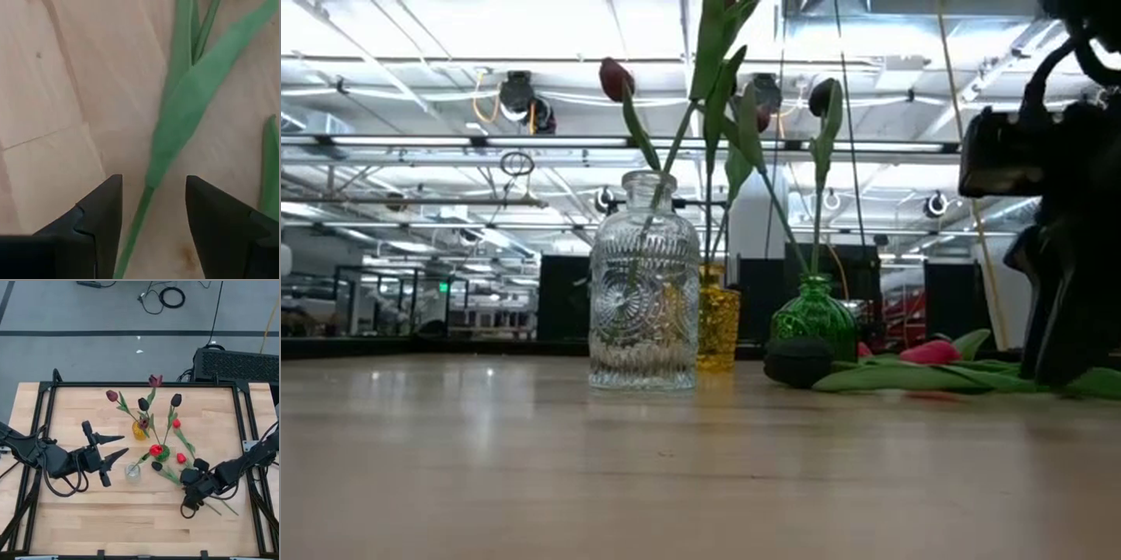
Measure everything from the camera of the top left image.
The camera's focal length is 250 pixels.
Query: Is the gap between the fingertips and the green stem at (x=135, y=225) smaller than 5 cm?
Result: yep
